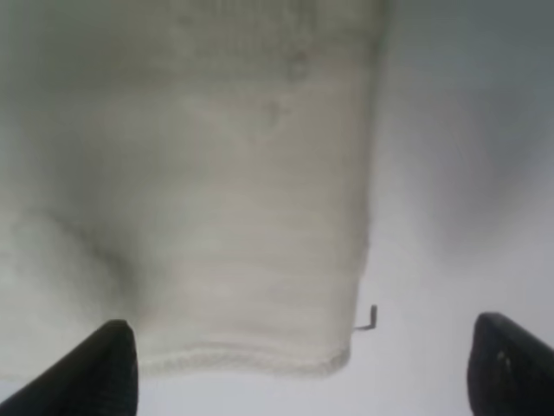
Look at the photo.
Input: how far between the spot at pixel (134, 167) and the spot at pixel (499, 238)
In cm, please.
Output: 9.2cm
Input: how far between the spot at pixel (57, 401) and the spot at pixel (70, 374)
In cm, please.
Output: 0.7cm
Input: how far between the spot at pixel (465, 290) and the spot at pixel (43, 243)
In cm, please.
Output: 11.2cm
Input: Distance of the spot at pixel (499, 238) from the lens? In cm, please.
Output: 13.1cm
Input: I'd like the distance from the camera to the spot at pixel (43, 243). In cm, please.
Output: 14.1cm
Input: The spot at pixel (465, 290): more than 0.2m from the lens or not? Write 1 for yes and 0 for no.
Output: 0
